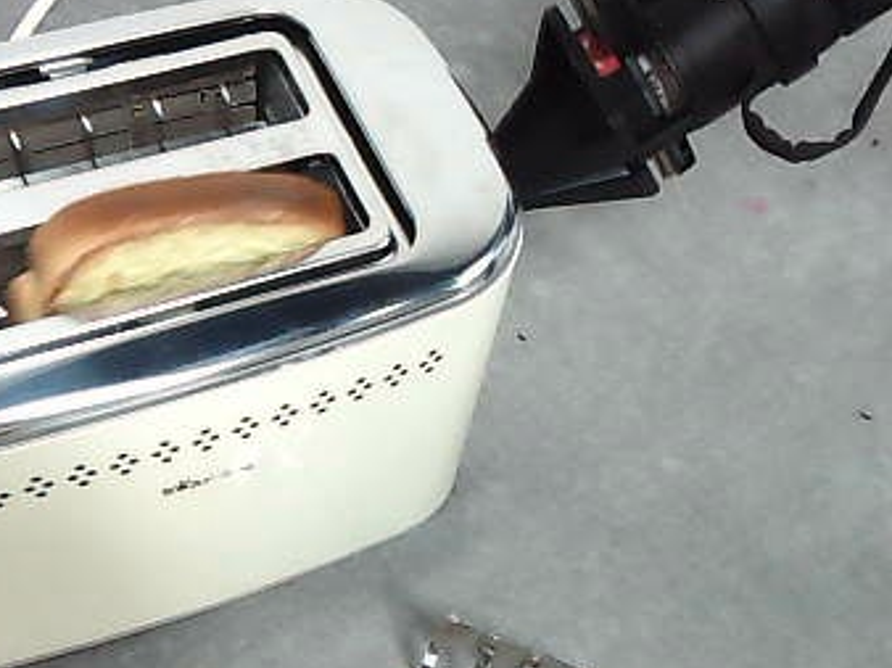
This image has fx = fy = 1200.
Q: In physical terms, which is narrower: the toaster or the bread?
A: The bread.
Q: Which way does the toaster have to go in the picture to reach the bread? Up or down?
A: Up.
Q: Camera stays still; the toaster moves. Right or left to be horizontally centred?
A: Right.
